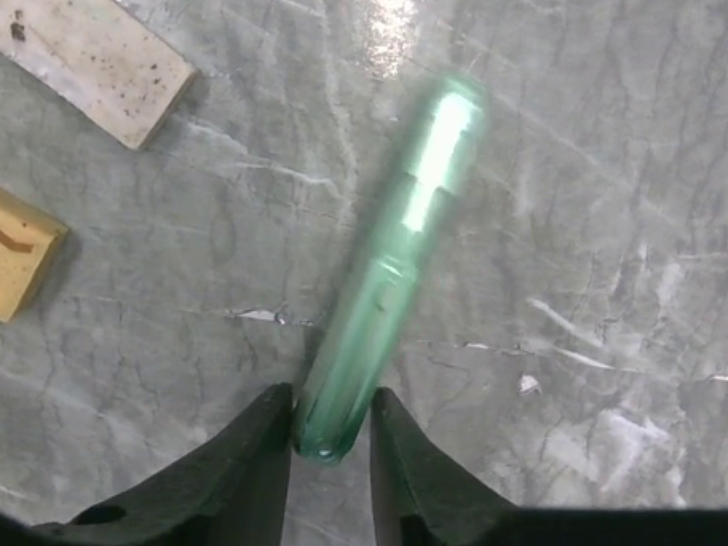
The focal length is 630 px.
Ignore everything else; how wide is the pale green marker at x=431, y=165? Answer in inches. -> 0.5
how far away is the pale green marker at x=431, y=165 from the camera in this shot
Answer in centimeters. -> 12.8
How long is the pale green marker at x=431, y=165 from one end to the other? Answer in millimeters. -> 87
